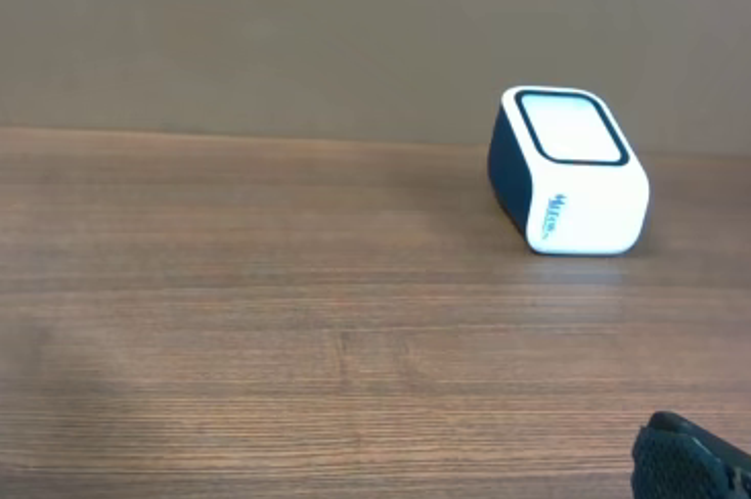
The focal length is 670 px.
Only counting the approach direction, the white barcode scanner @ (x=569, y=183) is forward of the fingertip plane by 352 millimetres.
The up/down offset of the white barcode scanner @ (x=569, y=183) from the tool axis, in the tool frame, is 107 millimetres down.
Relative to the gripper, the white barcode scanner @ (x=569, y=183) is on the right.
